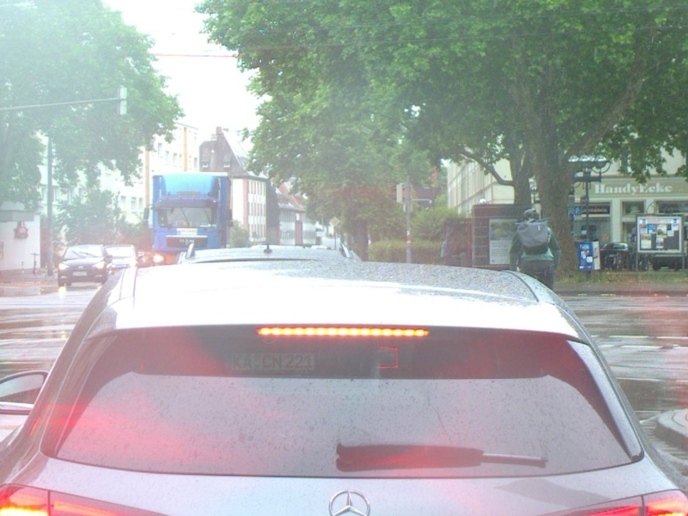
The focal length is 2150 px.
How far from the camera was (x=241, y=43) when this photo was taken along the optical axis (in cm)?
6818

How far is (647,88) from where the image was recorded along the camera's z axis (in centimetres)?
6739

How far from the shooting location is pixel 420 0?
61.8 m

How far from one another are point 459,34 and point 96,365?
216 feet

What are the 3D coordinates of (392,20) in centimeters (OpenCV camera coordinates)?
(138, -677, 6174)

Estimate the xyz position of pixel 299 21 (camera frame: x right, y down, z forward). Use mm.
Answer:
(-1420, -7602, 69449)

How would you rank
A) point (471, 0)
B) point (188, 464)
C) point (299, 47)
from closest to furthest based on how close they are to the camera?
point (188, 464) → point (471, 0) → point (299, 47)

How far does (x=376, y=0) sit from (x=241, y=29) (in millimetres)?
6288

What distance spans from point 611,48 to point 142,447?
69.6m

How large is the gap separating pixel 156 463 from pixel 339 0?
5964 centimetres

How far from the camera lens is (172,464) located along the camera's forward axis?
4219 mm

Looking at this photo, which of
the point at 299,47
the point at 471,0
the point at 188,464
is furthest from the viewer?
the point at 299,47

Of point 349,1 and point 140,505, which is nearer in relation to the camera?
point 140,505

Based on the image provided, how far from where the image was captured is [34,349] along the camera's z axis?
4.34m

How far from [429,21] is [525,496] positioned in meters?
57.1

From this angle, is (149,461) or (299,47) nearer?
(149,461)

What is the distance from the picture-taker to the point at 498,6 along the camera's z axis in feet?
201

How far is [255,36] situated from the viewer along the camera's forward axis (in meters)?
64.1

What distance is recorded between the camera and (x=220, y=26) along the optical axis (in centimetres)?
6839

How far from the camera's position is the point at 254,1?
6451 centimetres

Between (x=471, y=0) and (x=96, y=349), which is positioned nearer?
(x=96, y=349)

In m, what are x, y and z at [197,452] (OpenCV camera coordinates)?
(-0.29, 0.38, 4.26)

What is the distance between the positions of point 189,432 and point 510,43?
68.4 metres
